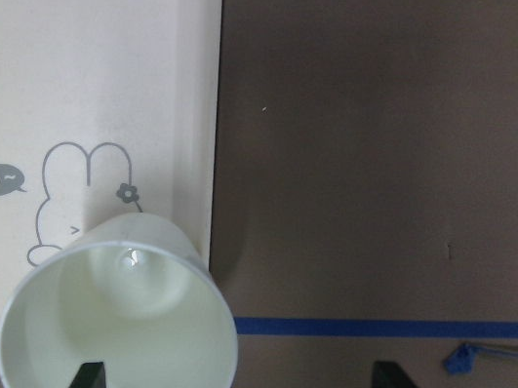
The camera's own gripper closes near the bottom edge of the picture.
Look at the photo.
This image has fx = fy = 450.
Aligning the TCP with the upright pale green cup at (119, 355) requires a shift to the left.
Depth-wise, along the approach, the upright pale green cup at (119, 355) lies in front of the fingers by 4 cm.
